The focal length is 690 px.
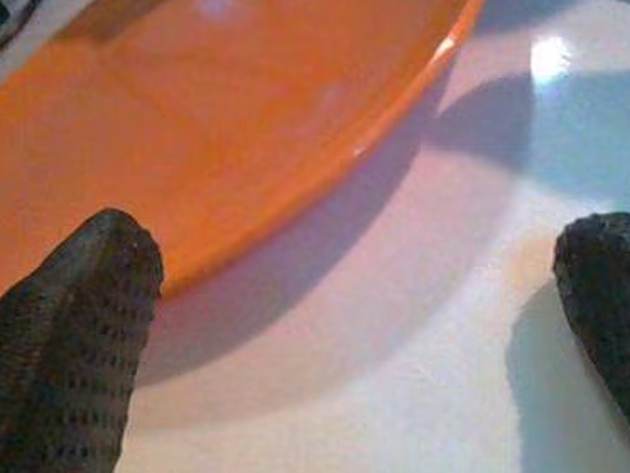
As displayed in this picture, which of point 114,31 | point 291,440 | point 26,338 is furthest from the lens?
point 114,31

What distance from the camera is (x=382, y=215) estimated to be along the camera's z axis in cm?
15.3

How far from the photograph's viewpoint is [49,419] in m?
0.067

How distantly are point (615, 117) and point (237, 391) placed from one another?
0.097 m

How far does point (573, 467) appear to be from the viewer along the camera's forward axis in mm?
100

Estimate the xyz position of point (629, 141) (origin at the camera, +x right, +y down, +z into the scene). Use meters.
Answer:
(0.063, -0.019, 0.136)

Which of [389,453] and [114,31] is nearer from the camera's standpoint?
[389,453]

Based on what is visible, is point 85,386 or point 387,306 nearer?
point 85,386

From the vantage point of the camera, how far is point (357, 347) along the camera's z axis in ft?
0.443

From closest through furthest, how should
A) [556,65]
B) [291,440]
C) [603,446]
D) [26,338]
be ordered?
[26,338] → [603,446] → [291,440] → [556,65]

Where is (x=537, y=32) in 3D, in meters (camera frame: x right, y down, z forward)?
(0.055, -0.050, 0.167)

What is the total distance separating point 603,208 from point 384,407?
54mm

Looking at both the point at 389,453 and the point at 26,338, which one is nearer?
the point at 26,338

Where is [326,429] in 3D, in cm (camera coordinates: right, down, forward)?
(0.2, 3.5, 12.7)

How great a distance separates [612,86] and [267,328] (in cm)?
9.1

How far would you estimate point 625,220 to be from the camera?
0.094 metres

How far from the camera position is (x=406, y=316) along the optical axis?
0.438ft

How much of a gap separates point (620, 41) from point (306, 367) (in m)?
0.101

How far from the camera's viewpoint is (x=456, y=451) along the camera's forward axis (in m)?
0.111

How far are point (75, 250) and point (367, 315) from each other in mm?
68

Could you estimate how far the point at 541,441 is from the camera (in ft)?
0.344

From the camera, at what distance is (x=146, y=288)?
98mm
